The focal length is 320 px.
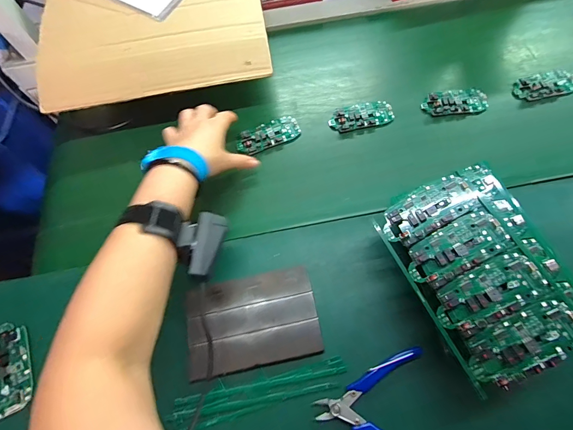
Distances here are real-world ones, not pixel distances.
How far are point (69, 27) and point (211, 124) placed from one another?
0.29 metres

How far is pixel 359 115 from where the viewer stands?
49.1 centimetres

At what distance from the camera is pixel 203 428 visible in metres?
0.34

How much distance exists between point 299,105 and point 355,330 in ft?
1.14

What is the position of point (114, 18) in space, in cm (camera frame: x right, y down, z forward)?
(-25.8, -29.6, 49.1)

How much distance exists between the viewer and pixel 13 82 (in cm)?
63.3

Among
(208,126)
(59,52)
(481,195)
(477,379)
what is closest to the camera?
(477,379)

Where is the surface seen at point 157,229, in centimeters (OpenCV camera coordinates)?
(-11.9, 1.3, 30.8)

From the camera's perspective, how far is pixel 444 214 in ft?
1.07

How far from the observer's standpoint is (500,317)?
28.7 centimetres

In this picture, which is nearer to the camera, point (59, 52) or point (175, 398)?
point (175, 398)

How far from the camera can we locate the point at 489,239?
307mm

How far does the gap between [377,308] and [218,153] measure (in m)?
0.27

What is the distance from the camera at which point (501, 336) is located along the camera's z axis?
28.3cm

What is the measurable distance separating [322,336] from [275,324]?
5.5 cm

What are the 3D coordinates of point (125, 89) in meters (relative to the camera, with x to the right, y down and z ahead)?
(-0.232, -0.182, 0.474)

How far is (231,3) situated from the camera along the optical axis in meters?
0.50

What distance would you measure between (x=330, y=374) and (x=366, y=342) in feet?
0.17

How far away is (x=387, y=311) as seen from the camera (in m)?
0.37

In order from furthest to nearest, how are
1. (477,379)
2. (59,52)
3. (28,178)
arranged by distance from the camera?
(28,178) > (59,52) > (477,379)

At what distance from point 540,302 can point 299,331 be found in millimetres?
235

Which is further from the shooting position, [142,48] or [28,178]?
[28,178]

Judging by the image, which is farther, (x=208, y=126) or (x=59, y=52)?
(x=59, y=52)
